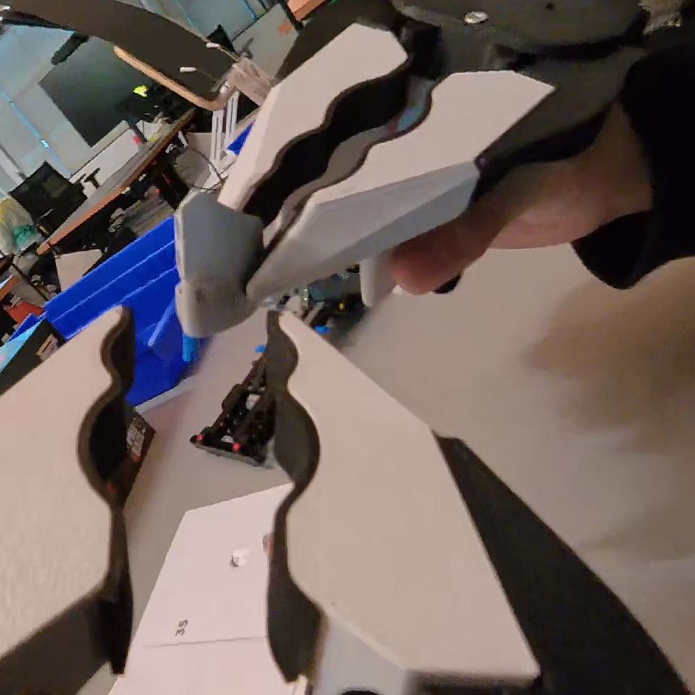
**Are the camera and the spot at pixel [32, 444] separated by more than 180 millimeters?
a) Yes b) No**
b

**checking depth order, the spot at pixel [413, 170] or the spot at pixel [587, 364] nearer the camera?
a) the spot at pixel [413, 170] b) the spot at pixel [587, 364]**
a

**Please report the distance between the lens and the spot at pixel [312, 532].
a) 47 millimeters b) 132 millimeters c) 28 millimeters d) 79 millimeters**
d

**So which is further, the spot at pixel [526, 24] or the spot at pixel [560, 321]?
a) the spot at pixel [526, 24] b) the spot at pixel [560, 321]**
b

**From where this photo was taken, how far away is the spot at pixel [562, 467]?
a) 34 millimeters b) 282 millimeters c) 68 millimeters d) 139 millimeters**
b

